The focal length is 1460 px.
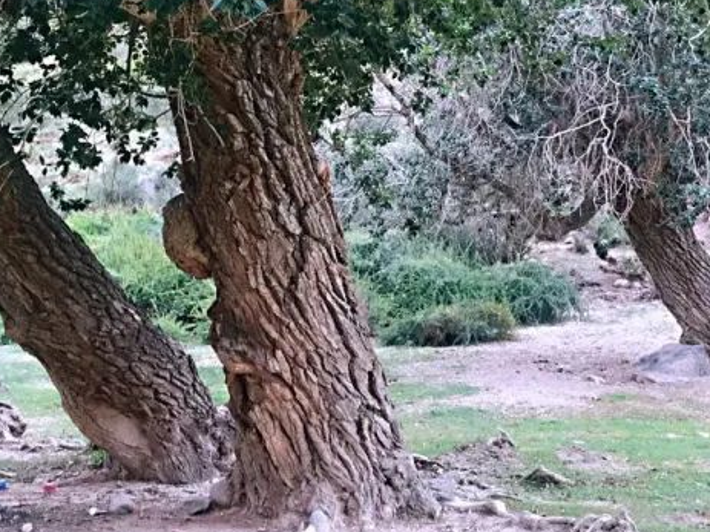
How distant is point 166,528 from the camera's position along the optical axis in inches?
366

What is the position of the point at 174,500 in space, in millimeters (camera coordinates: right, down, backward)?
(-1261, 1625, -10267)

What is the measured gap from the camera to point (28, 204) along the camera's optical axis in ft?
33.0

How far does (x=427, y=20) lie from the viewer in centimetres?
1046

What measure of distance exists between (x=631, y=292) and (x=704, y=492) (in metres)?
18.1

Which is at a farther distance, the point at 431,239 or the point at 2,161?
the point at 431,239

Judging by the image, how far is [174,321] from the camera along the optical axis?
83.9 feet

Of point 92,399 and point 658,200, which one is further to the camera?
point 658,200

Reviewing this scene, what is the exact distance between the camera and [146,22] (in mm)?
7908

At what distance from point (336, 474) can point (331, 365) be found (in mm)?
665

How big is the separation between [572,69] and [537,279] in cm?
907

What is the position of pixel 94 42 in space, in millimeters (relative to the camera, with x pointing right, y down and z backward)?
(-1749, -1499, -9665)

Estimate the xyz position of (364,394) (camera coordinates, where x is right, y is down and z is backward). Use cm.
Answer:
(6, 80, -919)

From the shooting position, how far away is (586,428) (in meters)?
14.1

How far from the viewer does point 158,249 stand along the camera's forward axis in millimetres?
28488

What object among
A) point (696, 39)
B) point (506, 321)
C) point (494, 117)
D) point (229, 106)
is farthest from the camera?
point (506, 321)

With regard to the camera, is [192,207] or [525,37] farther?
[525,37]

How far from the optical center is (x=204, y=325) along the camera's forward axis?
24.6 m

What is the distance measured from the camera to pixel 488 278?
24.8 m

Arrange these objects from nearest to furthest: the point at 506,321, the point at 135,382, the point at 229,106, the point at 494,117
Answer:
the point at 229,106 < the point at 135,382 < the point at 494,117 < the point at 506,321

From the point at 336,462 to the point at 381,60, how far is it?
3.02 metres

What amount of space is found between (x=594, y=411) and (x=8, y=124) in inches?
304

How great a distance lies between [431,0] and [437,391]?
7.78 meters
